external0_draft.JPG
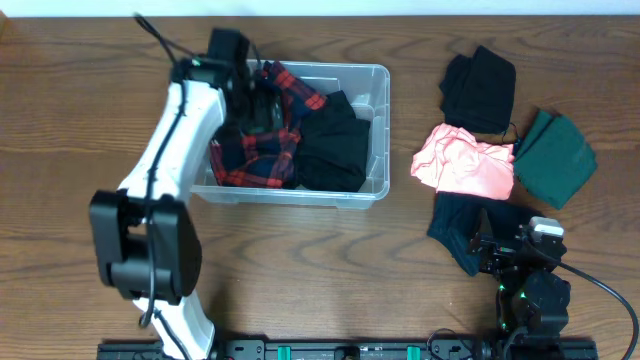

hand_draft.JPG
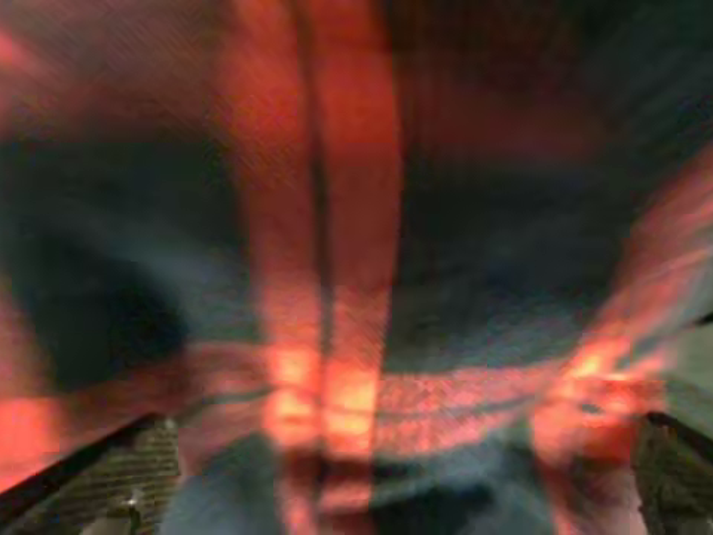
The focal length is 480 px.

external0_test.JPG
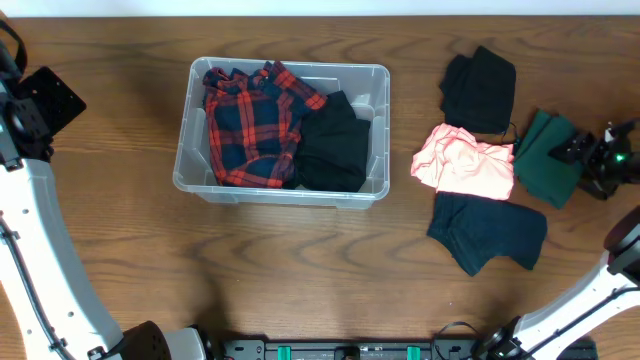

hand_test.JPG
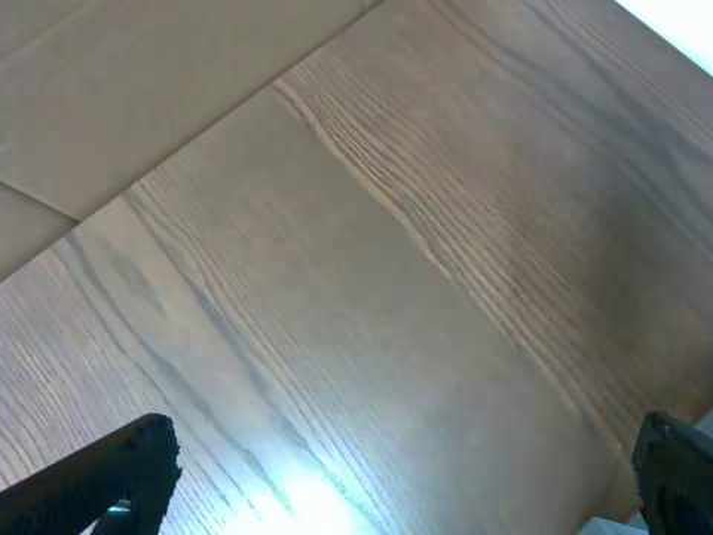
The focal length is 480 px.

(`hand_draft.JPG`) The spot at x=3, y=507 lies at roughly 61mm from the camera.
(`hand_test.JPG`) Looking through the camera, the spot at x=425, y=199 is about 467mm away.
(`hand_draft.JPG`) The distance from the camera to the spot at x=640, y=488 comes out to 89mm.
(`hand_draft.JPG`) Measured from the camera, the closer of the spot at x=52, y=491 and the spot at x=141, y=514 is the spot at x=52, y=491.
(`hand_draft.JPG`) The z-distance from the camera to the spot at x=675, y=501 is 79mm.
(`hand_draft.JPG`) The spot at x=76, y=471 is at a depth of 70mm.
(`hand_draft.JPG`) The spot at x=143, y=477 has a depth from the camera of 85mm.
